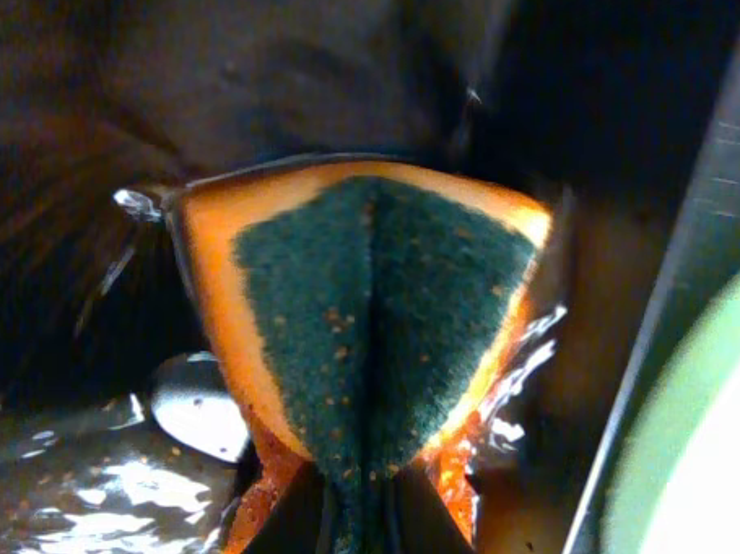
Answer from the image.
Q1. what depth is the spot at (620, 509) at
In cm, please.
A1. It's about 16.5 centimeters away.

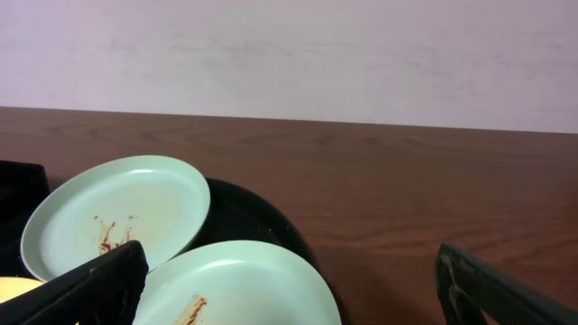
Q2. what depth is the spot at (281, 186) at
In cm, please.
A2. It's about 42.4 centimeters away.

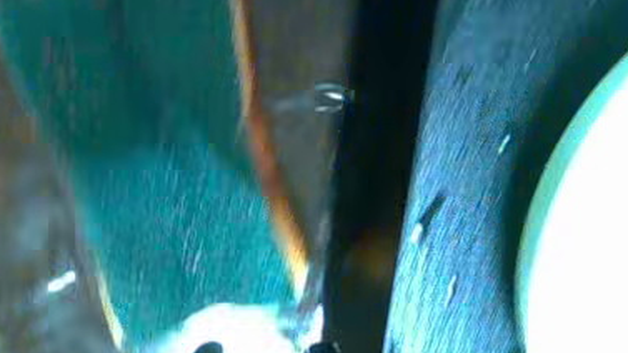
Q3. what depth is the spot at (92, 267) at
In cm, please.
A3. It's about 14.6 centimeters away.

